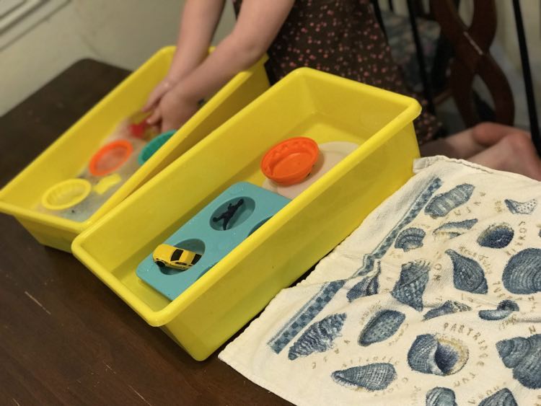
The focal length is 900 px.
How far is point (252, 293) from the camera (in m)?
1.036
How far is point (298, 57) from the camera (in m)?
1.380
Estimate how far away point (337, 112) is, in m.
1.223
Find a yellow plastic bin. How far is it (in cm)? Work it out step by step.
Location: (280, 232)
Edges: (124, 298), (412, 99)
Size in the image = sqrt((412 - 124)^2 + (298 - 99)^2) = 350 px
Real size: about 43.0 cm
Depth = focal length * real size / size in the image = 900 * 43.0 / 350 = 110.6 cm
